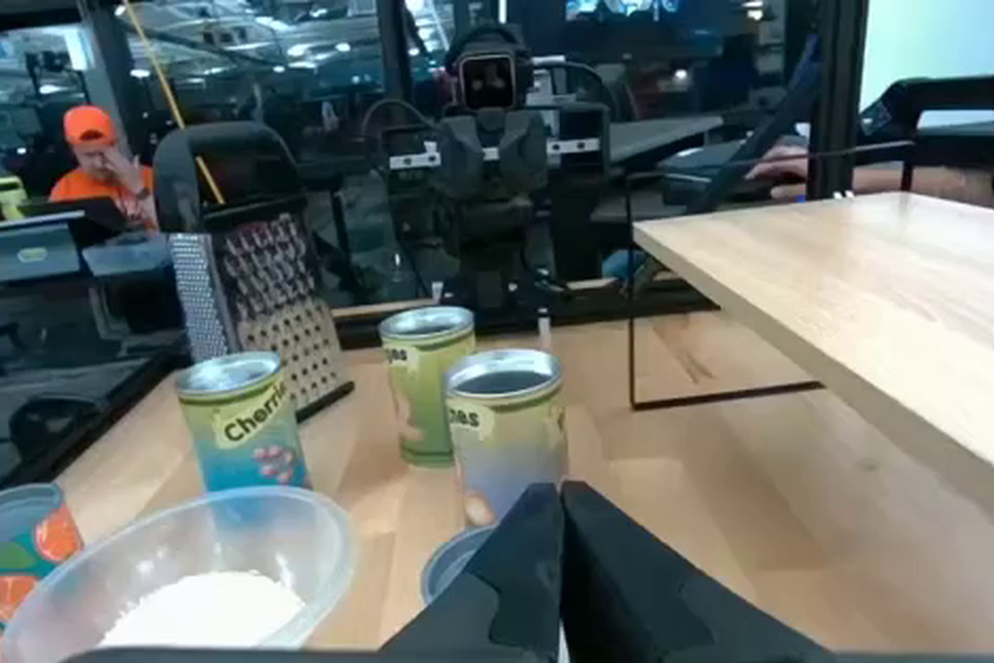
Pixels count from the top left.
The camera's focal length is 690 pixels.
**Question:** would 10 inches of forward travel leave the gripper short of the green-and-orange can at pixel (424, 335)
Answer yes or no.
**Answer:** Yes

**Question:** The green-and-orange can at pixel (424, 335) sits on which side of the fingers, left or right? Tell me briefly.
**Answer:** The green-and-orange can at pixel (424, 335)? left.

